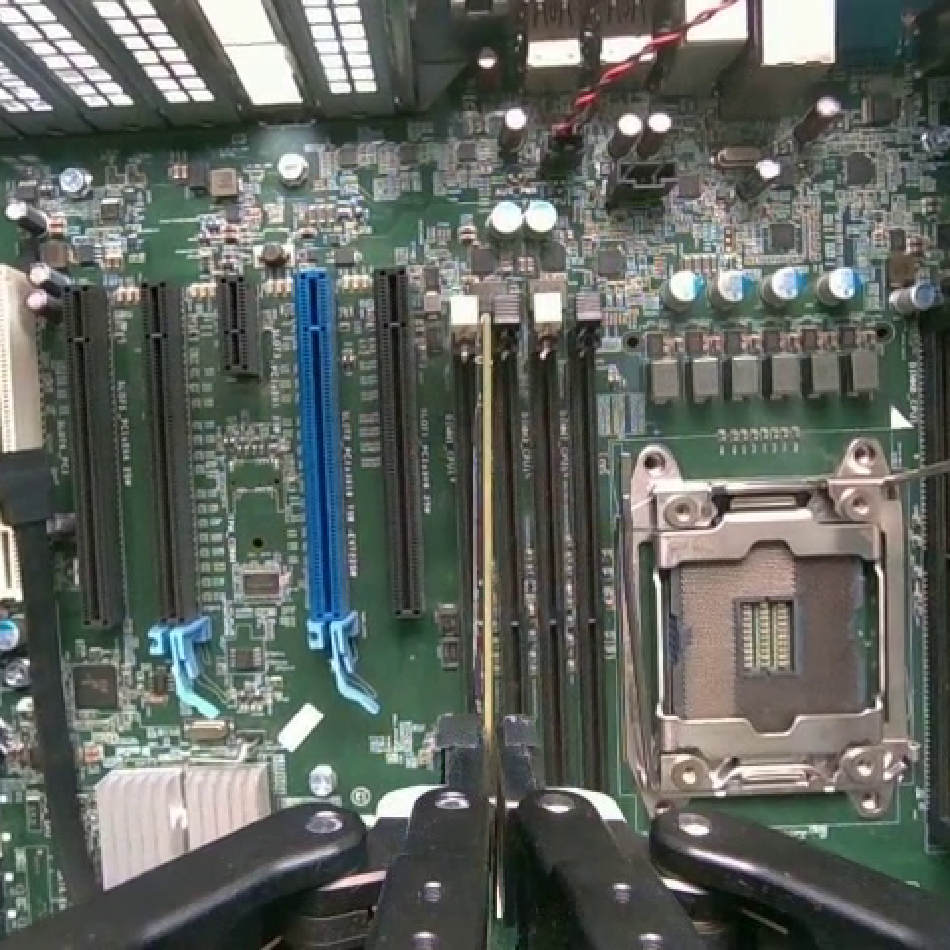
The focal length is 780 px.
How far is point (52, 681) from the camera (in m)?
0.204
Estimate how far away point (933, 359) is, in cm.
20.3
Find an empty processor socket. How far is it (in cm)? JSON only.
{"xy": [766, 634], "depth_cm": 20.7}
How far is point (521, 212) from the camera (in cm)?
19.9
